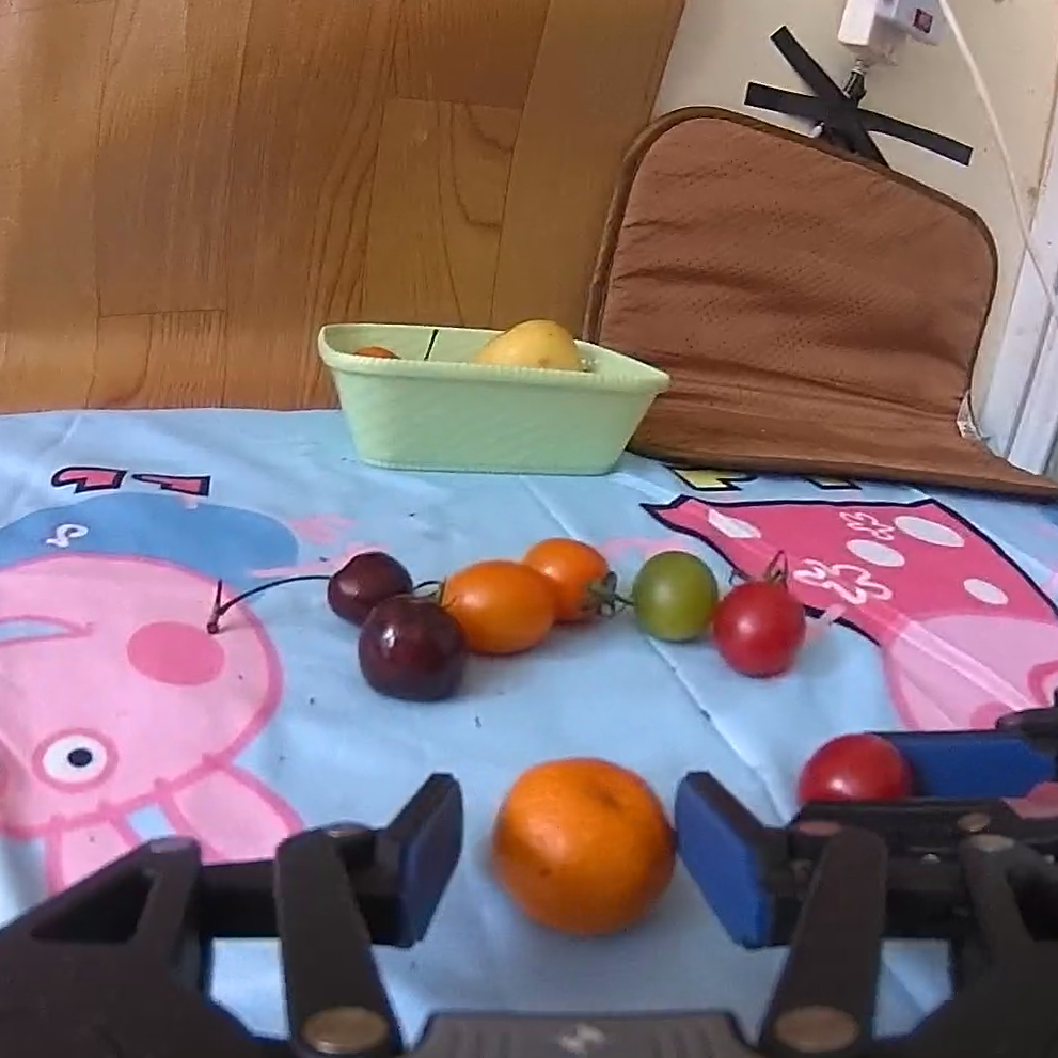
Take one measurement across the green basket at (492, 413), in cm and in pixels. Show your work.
True size ≈ 15.2 cm
Edges: (337, 398), (657, 398)
Apparent size = 657 - 337 = 320 px
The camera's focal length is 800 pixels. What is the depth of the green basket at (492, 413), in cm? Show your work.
Distance from the camera = focal length · true size / apparent size = 800 · 15.2 / 320 = 38.0 cm
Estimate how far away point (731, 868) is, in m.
0.115
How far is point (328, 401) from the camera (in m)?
0.473
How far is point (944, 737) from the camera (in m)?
0.193
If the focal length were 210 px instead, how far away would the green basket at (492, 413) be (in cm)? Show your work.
Distance from the camera = focal length · true size / apparent size = 210 · 15.2 / 320 = 10.0 cm
